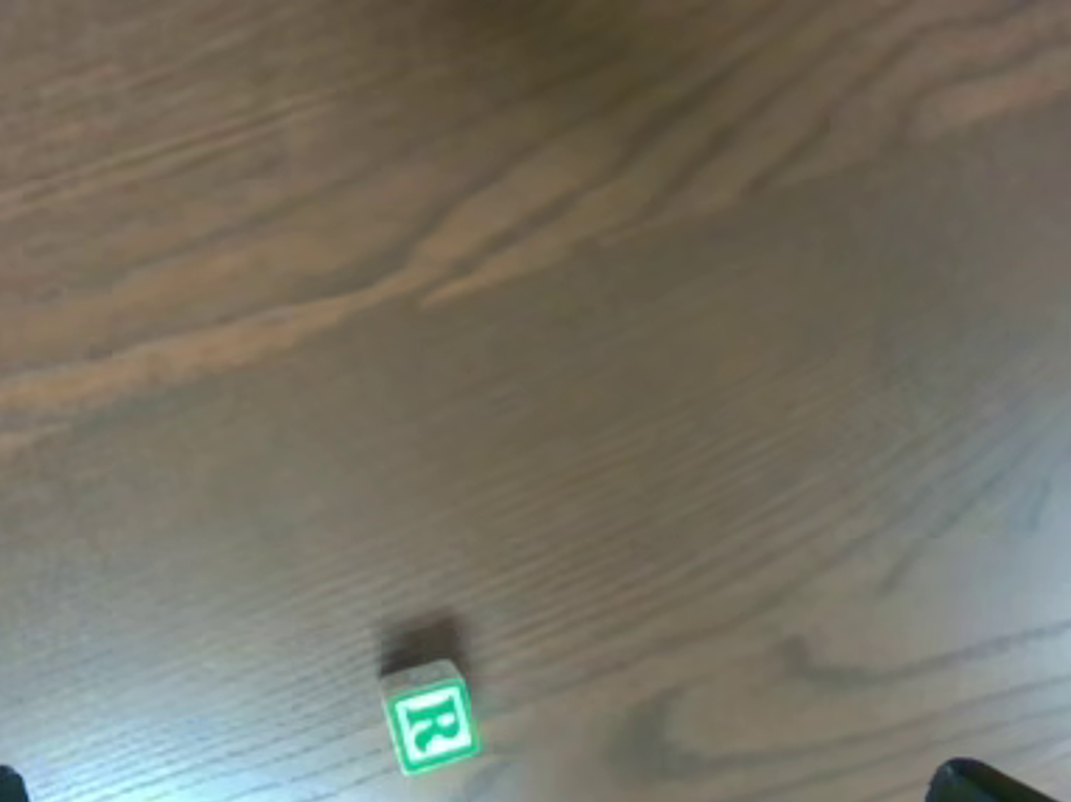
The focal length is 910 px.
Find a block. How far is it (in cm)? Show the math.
Position in the image: (435, 738)
Edges: (418, 669), (444, 766)
Size in pixels = √((444 − 418)² + (766 − 669)²) = 100 px
True size ≈ 3.7 cm
Distance = focal length × true size / size in pixels = 910 × 3.7 / 100 = 33.7 cm
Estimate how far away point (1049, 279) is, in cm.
40.0
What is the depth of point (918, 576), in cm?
39.6
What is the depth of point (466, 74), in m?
0.35
